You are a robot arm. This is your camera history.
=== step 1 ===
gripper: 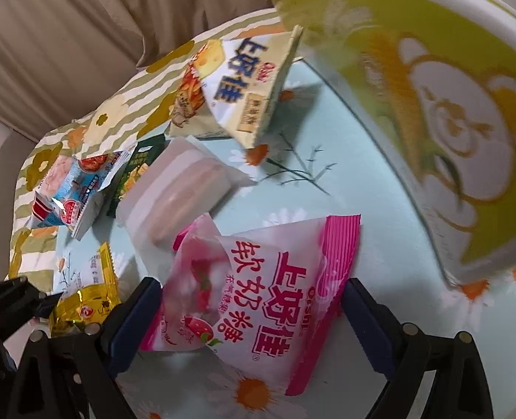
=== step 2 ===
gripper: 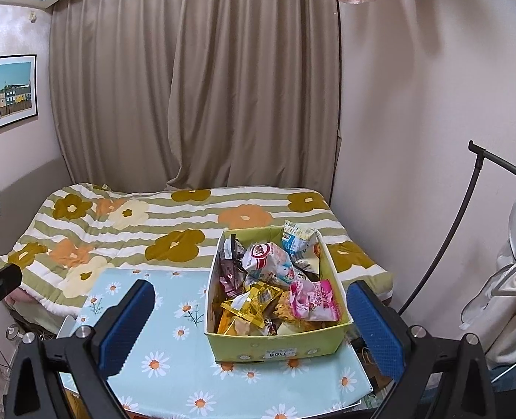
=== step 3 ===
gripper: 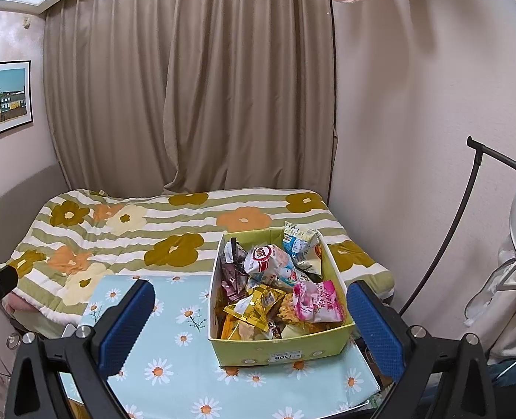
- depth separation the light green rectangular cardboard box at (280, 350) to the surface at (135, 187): 122.7 cm
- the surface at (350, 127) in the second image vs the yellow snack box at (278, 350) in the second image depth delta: 97.5 cm
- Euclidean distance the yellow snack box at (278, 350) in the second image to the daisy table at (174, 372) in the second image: 21.7 cm
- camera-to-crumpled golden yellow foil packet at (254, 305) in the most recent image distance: 38.2 cm
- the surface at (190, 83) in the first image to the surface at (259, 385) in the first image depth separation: 4.1 cm
